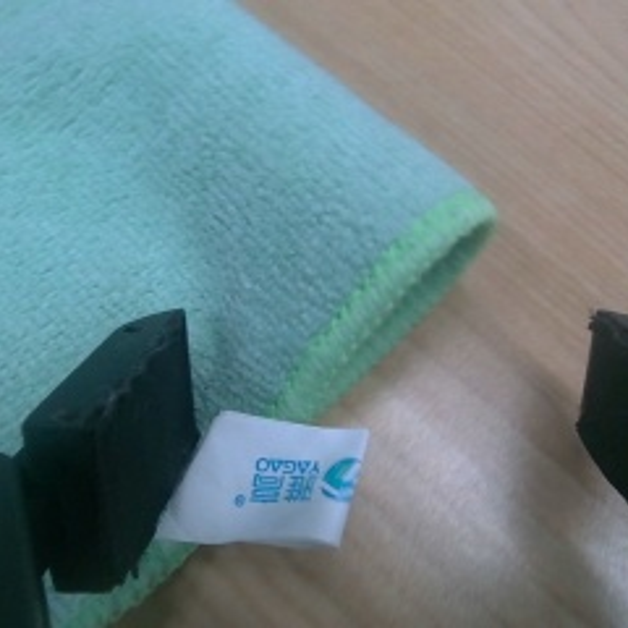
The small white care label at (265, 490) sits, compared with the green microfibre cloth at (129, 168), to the right in the photo.
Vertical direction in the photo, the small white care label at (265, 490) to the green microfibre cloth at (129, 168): up.
